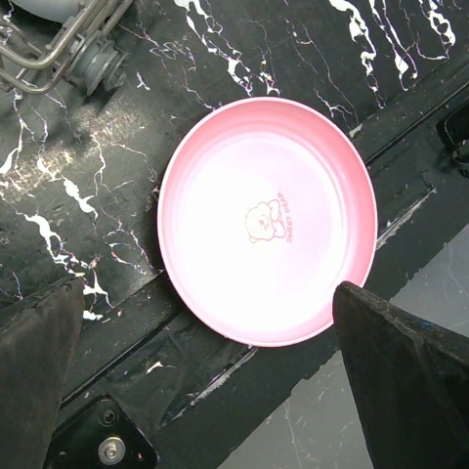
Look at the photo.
the pink-mauve dotted plate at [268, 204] left or right of hand - right
fingers to the pink-mauve dotted plate forward along the gripper's axis - 6.7 in
